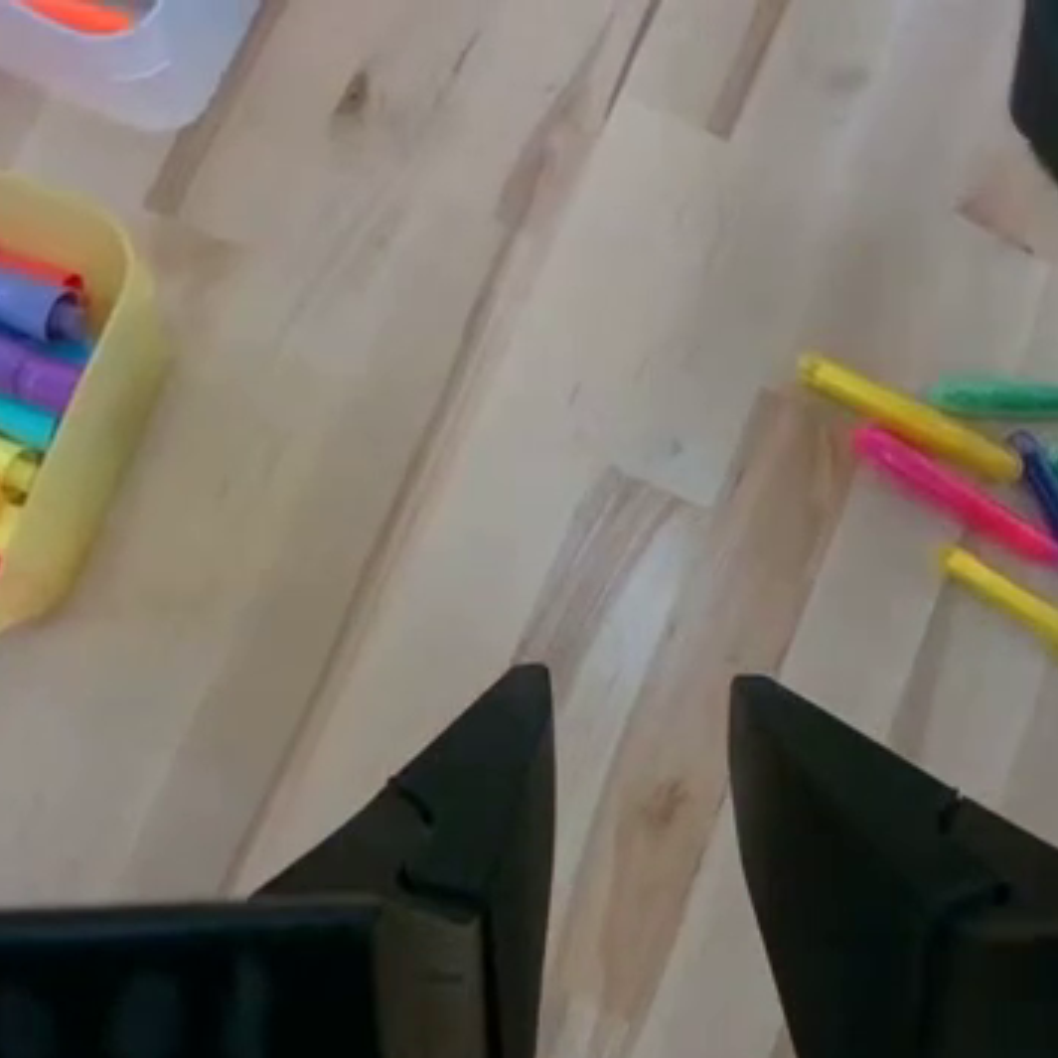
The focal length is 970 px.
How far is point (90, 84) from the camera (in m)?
0.309
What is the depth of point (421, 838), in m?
0.068
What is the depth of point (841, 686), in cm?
33.3
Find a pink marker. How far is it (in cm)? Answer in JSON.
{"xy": [886, 451], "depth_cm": 33.8}
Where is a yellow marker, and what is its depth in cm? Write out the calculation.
Position in the image: (946, 436)
Opposite edges: (800, 365), (1019, 474)
Apparent size = √((1019 − 800)² + (474 − 365)²) = 245 px
True size ≈ 8.7 cm
Distance = focal length × true size / apparent size = 970 × 8.7 / 245 = 34.4 cm
